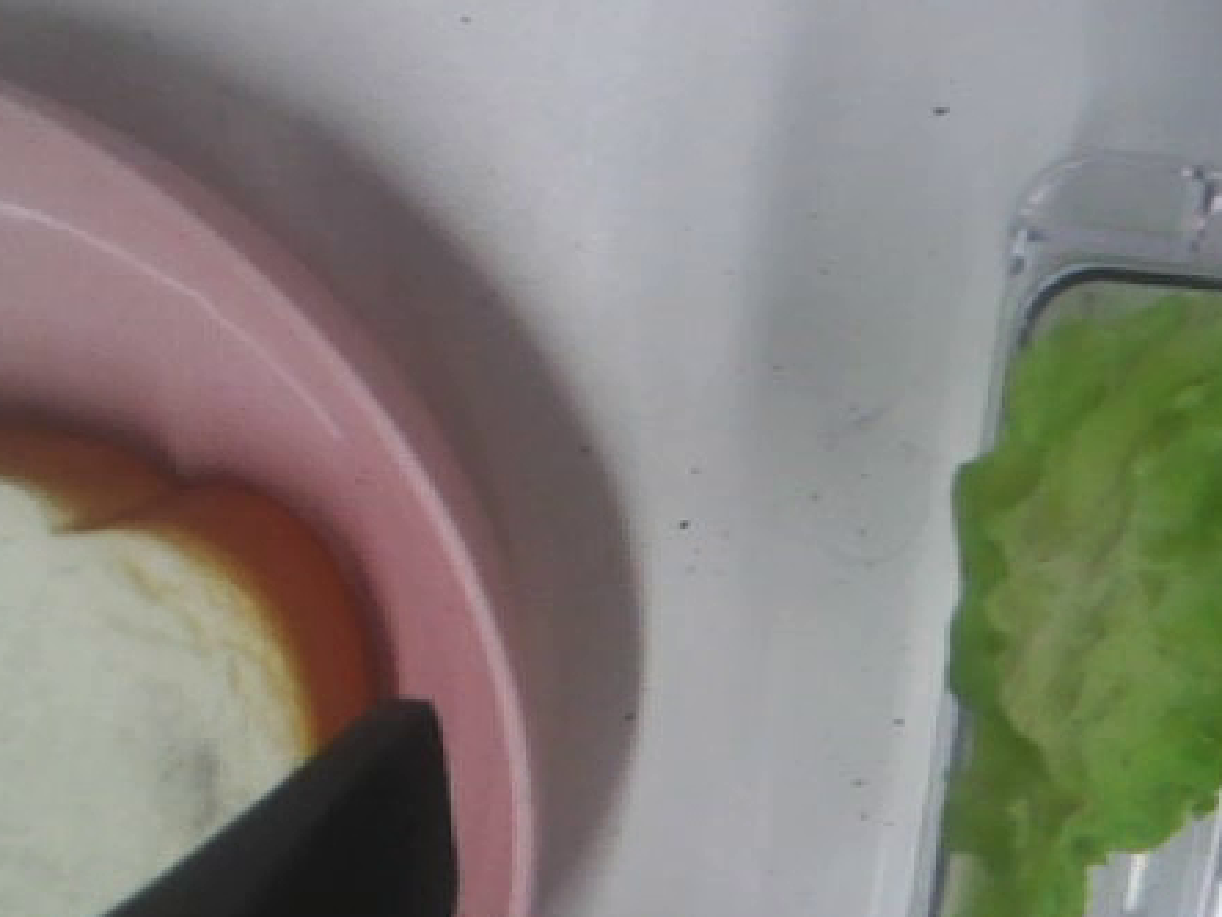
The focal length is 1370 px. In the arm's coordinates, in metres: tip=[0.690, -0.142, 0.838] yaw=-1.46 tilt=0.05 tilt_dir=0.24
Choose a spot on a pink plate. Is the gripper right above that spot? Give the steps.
Pink plate: at (111, 301)
Going straight down, the gripper lands at: (807, 424)
Error right in the image ≈ -0.103 m
Error up in the image ≈ 0.018 m
Image right, in the arm's axes = (cos(yaw), sin(yaw)) = (cos(-1.46), sin(-1.46)) = (0.111, -0.994)
Image up, in the arm's axes = (-sin(yaw), cos(yaw)) = (0.994, 0.111)
Move = error right × image right + error up × image up = -0.103 × (0.111, -0.994) + 0.018 × (0.994, 0.111) = (0.006, 0.104) m
New position = tip + move = (0.690, -0.142) + (0.006, 0.104) = (0.696, -0.038) m
Length of the move = √(0.006² + 0.104²) = 0.104 m
Lined up (within 0.02 m)? 0.104 ≥ 0.02, so no
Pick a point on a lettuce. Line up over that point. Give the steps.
Lettuce: at (1138, 554)
Going straight down, the gripper lands at: (807, 424)
Error right in the image ≈ 0.048 m
Error up in the image ≈ -0.013 m
Image right, in the arm's axes = (cos(yaw), sin(yaw)) = (cos(-1.46), sin(-1.46)) = (0.111, -0.994)
Image up, in the arm's axes = (-sin(yaw), cos(yaw)) = (0.994, 0.111)
Move = error right × image right + error up × image up = 0.048 × (0.111, -0.994) + (-0.013) × (0.994, 0.111) = (-0.008, -0.049) m
New position = tip + move = (0.690, -0.142) + (-0.008, -0.049) = (0.682, -0.191) m
Length of the move = √((-0.008)² + (-0.049)²) = 0.050 m
Lined up to begin with (within 0.02 m)? 0.050 ≥ 0.02, so no
